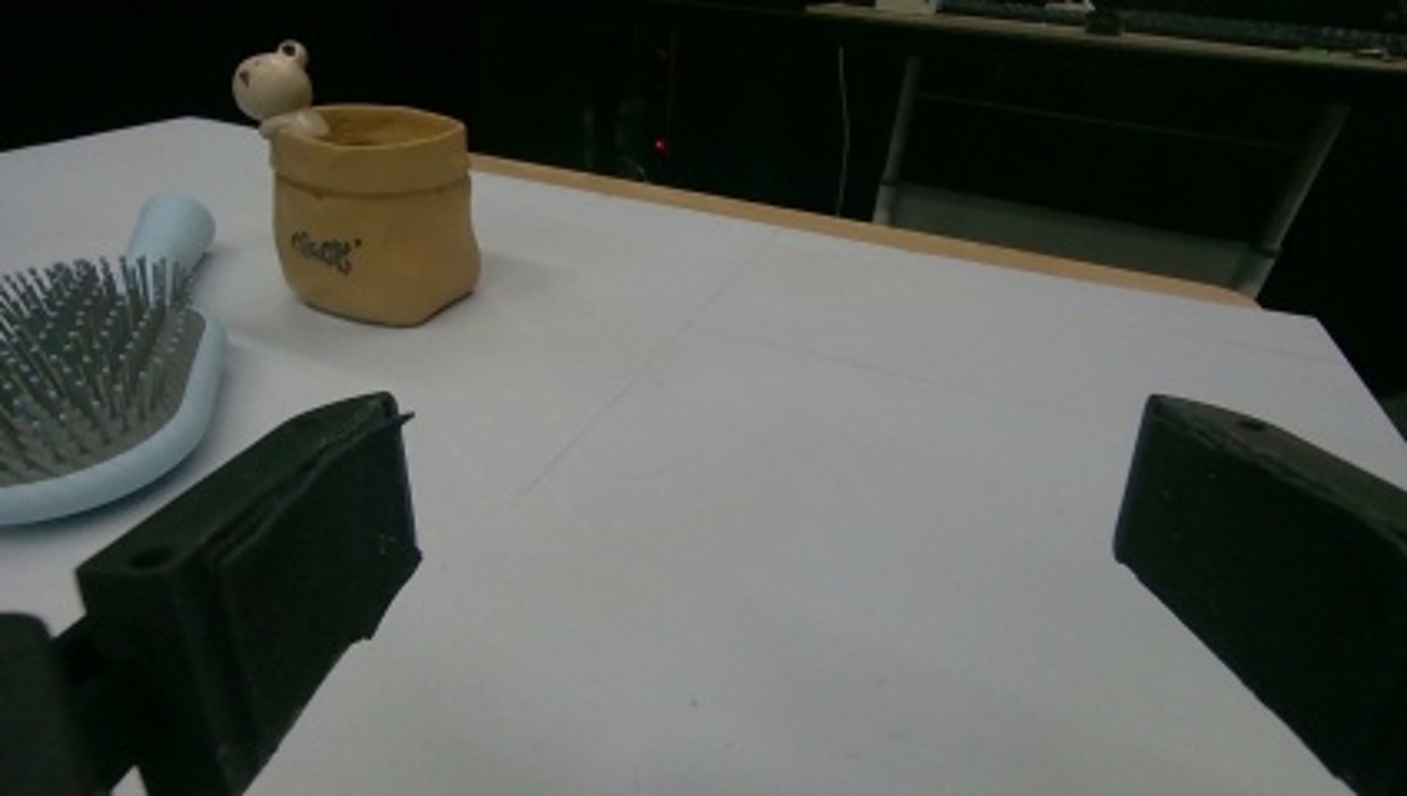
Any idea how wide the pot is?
In reality, the pot is 79 millimeters wide.

